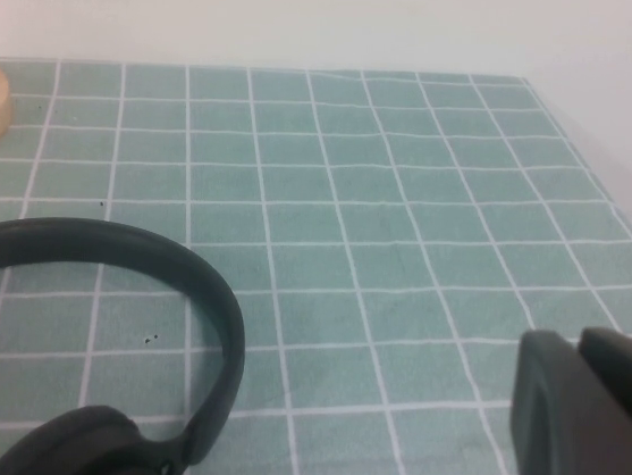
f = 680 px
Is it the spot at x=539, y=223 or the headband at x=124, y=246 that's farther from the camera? The spot at x=539, y=223
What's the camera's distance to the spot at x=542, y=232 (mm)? 480 mm
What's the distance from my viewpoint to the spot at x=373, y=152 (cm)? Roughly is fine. 53 cm
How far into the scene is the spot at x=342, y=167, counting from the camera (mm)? 509 mm
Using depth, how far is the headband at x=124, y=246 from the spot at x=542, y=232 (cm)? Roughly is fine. 28 cm
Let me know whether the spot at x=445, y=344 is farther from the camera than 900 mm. Nope
